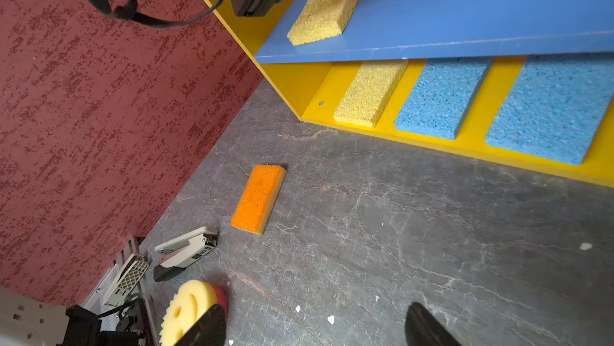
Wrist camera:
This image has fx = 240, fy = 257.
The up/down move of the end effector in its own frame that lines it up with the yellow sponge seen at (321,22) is 121 millimeters up.
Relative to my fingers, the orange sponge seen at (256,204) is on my left.
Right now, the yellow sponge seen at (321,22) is 278 millimeters from the gripper tips.
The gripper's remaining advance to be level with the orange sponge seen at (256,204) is 286 millimeters.
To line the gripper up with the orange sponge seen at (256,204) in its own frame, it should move 97 millimeters left and 121 millimeters down.
